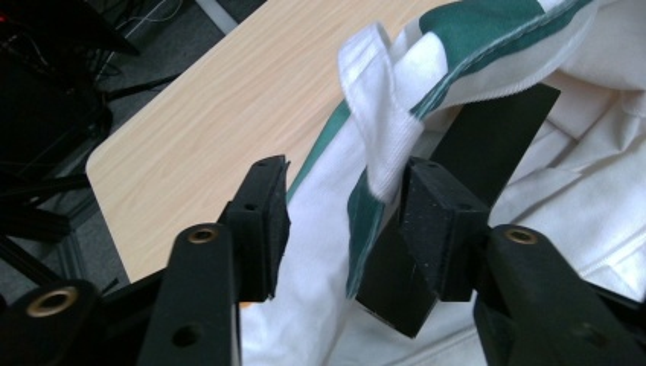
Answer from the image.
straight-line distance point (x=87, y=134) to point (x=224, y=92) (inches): 50
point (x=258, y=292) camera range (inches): 3
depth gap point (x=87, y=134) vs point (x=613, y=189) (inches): 44
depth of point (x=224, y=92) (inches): 15
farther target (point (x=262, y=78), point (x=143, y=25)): point (x=143, y=25)
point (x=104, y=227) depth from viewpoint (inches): 46
